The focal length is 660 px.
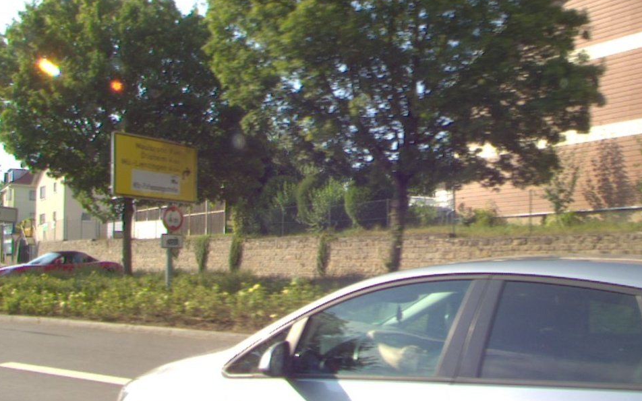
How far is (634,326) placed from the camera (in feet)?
7.47

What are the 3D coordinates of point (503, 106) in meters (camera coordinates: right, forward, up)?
(2.83, 10.11, 1.40)

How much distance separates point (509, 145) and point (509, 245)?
25.2ft

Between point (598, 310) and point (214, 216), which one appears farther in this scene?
point (214, 216)

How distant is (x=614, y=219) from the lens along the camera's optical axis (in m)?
19.8

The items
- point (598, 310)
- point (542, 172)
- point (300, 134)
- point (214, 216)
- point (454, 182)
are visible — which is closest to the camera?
point (598, 310)

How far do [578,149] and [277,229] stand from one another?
14402 millimetres

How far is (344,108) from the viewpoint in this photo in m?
12.3

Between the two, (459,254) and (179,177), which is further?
(459,254)

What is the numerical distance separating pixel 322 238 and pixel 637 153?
1181cm

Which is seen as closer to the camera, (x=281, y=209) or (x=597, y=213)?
(x=597, y=213)

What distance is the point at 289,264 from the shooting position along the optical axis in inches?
1084

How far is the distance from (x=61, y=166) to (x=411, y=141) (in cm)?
895

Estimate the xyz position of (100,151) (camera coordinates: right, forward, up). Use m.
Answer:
(-5.02, 15.95, 1.05)

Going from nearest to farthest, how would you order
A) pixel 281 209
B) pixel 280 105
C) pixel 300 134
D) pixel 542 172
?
pixel 542 172 → pixel 300 134 → pixel 280 105 → pixel 281 209

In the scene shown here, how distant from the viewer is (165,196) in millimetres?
16277

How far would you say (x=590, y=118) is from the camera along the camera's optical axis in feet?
33.9

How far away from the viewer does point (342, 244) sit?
2490 centimetres

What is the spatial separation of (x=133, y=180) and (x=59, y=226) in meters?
57.9

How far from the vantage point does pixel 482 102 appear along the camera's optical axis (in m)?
10.1

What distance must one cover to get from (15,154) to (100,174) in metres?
1.88

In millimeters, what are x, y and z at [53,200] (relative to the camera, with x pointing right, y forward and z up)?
(-27274, 71414, -110)

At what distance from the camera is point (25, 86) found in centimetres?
1638
